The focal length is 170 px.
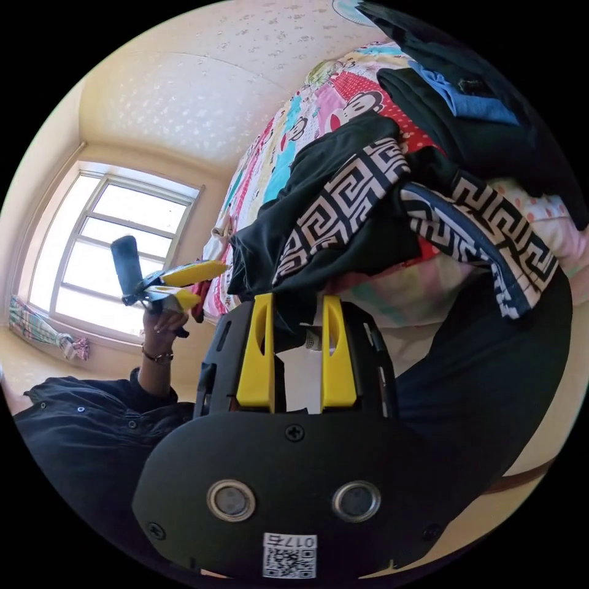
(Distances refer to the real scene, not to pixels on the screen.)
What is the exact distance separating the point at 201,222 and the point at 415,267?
1.925m

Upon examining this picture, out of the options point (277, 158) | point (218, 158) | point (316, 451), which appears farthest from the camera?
point (218, 158)

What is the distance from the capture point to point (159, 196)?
1.408 m

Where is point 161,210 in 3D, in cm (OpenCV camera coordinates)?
(-151.3, -101.9, 145.6)

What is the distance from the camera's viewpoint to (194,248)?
1504 millimetres

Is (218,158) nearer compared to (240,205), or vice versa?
(240,205)

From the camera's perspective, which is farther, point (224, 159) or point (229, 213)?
point (224, 159)

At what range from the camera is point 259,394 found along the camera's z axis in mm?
60

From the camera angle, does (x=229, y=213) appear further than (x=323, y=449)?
Yes

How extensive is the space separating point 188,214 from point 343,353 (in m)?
2.018

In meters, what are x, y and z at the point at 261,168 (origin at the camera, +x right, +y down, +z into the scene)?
(-0.139, -0.567, 0.612)

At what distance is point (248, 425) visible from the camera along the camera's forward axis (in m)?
0.045

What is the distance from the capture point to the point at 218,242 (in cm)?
67.9

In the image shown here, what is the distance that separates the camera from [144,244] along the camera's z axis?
1340 mm

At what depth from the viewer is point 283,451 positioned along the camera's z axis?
39mm

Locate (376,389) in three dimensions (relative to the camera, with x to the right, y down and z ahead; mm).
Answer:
(34, 37, 60)

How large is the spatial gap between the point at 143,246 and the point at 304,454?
2116 mm

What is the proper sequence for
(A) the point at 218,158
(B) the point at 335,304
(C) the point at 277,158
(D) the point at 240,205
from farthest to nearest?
(A) the point at 218,158
(D) the point at 240,205
(C) the point at 277,158
(B) the point at 335,304

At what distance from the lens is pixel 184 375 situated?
4.574 feet

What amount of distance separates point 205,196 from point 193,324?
136.2 cm

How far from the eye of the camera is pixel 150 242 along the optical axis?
1.385m

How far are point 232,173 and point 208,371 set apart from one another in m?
2.231

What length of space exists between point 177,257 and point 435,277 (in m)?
1.845
